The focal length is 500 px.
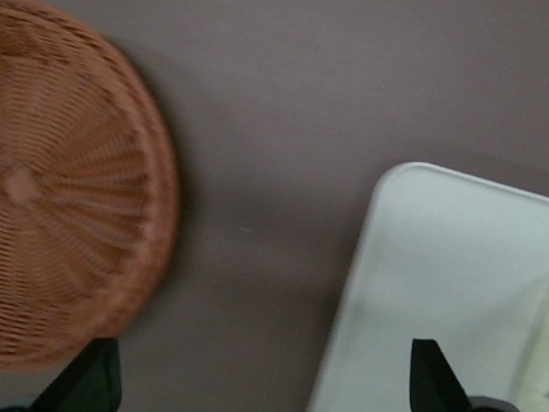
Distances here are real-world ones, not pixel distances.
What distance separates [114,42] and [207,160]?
12.5 centimetres

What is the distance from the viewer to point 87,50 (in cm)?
36.9

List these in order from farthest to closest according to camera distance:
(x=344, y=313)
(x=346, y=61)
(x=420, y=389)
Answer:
(x=344, y=313) → (x=346, y=61) → (x=420, y=389)

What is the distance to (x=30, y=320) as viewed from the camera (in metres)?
0.437

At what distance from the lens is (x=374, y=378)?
432 millimetres

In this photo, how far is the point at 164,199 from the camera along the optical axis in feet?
1.225

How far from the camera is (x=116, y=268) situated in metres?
0.424

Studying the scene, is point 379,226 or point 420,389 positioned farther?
point 379,226

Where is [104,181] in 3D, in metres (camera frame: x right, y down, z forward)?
(-0.141, -0.021, 0.422)

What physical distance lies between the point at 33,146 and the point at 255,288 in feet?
0.731

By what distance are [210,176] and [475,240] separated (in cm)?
22.9

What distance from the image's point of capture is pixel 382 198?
1.333 feet

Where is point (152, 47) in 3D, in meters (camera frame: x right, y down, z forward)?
(-0.101, -0.133, 0.415)

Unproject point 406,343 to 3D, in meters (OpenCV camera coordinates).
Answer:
(0.114, 0.118, 0.424)

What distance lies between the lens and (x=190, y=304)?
445 mm

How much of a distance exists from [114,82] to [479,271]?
32.8cm

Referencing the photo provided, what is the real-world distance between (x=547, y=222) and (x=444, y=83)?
143 mm

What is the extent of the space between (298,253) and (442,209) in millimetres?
126

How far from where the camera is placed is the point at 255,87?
1.344 ft

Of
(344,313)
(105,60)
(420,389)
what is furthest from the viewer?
(344,313)

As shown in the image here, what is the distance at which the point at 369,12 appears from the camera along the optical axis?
1.279ft

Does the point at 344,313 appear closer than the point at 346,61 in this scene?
No
